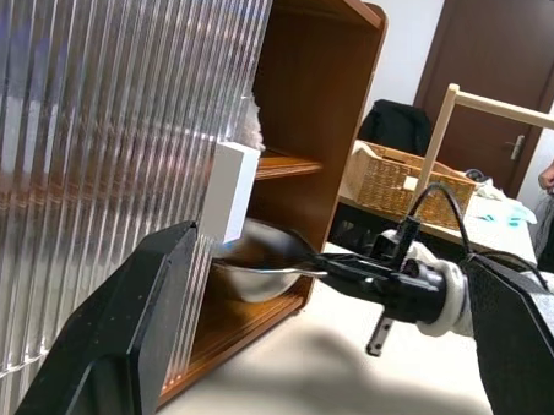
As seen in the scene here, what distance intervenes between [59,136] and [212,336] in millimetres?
255

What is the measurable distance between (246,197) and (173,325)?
0.200 meters

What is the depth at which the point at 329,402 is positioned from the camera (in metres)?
0.381

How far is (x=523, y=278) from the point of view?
3.69 inches

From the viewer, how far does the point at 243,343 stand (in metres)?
0.418

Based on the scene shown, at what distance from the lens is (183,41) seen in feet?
0.738

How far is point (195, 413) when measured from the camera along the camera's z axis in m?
0.335

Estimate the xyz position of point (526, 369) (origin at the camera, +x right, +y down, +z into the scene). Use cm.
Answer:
(4.4, 2.8, 8.1)

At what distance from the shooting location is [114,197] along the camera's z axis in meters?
0.221

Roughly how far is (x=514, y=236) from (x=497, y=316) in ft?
4.196

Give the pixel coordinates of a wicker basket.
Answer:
(407, 183)

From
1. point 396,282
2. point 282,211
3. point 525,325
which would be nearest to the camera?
point 525,325

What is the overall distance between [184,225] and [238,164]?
16.8cm

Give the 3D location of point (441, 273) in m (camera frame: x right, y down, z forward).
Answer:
(0.139, 0.056, 0.401)

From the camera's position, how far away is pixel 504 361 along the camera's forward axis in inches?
3.52

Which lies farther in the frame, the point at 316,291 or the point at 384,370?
the point at 316,291

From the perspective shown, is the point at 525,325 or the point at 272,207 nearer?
the point at 525,325

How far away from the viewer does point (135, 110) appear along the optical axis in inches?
8.42
